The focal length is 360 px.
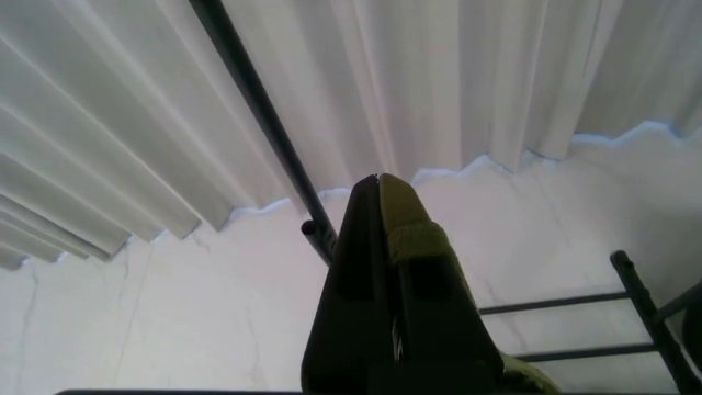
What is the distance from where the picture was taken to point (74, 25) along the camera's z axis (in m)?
0.83

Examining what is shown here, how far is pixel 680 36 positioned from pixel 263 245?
1.48 meters

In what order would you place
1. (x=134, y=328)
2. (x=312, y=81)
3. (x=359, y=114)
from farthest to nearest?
1. (x=134, y=328)
2. (x=359, y=114)
3. (x=312, y=81)

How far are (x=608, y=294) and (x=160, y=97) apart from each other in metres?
1.41

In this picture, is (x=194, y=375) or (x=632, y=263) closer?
(x=632, y=263)

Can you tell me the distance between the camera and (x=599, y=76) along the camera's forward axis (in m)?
1.13

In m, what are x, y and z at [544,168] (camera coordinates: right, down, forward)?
(0.720, -0.111, 1.309)

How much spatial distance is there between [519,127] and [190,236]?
134.8 cm

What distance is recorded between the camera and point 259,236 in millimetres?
1422

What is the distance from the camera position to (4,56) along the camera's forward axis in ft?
2.79

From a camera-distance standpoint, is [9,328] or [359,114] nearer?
[359,114]

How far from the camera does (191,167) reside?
1279 mm

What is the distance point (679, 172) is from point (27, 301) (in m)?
2.58

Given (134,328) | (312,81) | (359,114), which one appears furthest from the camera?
(134,328)

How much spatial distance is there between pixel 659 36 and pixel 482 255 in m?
0.80

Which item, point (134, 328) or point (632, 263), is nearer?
point (632, 263)

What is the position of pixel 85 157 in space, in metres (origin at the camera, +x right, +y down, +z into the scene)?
(-0.842, -0.130, 1.105)

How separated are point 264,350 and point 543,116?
4.000 feet

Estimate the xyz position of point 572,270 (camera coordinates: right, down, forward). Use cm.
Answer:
(68.8, 22.4, 109.3)

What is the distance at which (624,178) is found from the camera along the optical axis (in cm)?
121.9

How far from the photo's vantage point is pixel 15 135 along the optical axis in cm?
104.4

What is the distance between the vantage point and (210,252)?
143.2 centimetres

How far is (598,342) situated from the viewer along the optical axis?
970 mm
